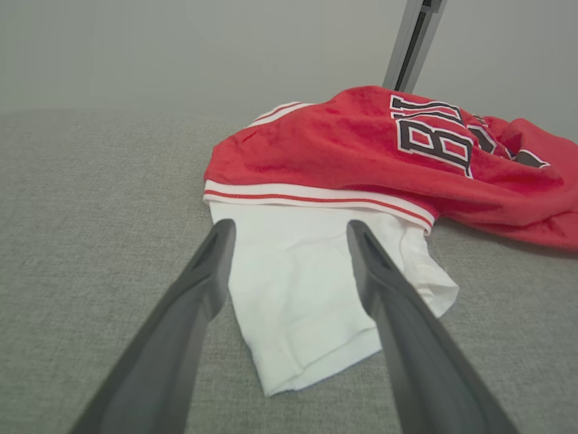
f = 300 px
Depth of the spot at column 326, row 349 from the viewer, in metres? Roughly 0.142 m from the viewpoint.
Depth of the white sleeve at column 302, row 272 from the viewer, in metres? Roughly 0.171 m from the viewpoint.
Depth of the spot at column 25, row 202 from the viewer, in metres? Roughly 0.207 m from the viewpoint.
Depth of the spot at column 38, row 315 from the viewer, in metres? Roughly 0.148 m from the viewpoint.
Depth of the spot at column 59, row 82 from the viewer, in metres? Roughly 0.585 m from the viewpoint.
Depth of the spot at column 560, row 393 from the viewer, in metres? Roughly 0.135 m from the viewpoint.
